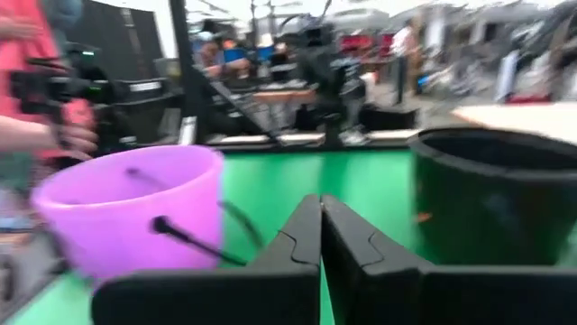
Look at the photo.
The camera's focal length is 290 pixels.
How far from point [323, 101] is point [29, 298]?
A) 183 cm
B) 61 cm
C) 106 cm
B
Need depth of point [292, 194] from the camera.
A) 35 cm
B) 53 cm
B
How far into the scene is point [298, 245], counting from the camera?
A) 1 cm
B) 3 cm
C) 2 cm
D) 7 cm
D
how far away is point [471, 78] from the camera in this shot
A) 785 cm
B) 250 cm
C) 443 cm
C
